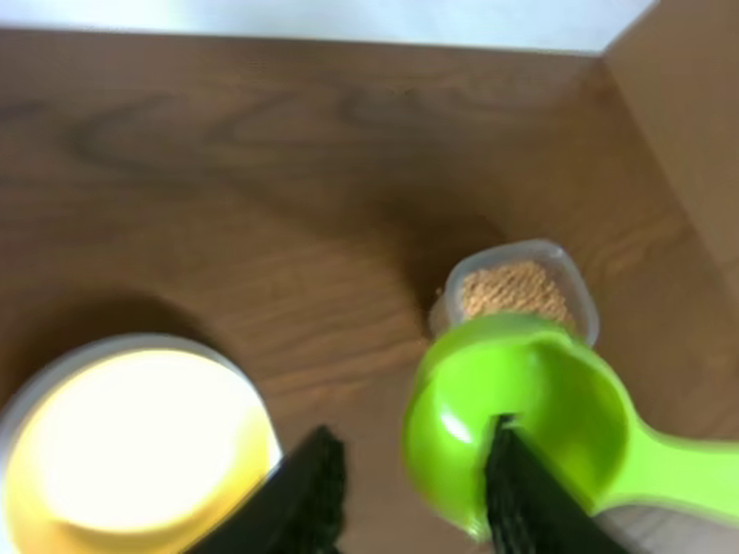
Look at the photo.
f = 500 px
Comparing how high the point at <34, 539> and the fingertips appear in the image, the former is lower.
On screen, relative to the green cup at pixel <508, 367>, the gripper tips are lower.
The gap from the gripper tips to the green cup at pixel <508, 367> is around 1.1 inches.
